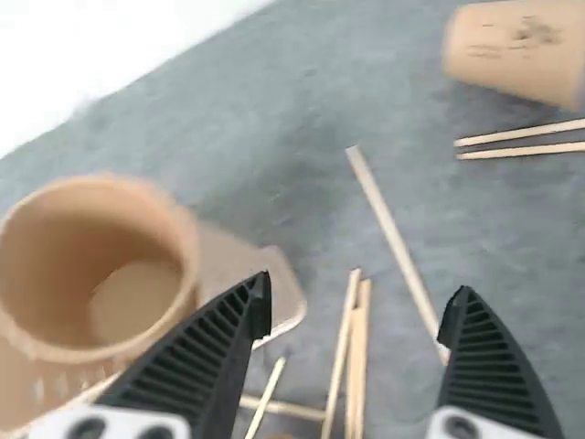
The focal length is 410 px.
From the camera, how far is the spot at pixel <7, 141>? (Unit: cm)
48.0 cm

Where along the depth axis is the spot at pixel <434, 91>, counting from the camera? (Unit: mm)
339 mm

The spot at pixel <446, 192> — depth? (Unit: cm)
31.8 cm

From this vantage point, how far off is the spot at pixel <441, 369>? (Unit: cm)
29.4 cm

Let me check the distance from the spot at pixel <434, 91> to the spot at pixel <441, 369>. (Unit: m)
0.215 m

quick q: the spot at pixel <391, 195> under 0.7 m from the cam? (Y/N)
Y

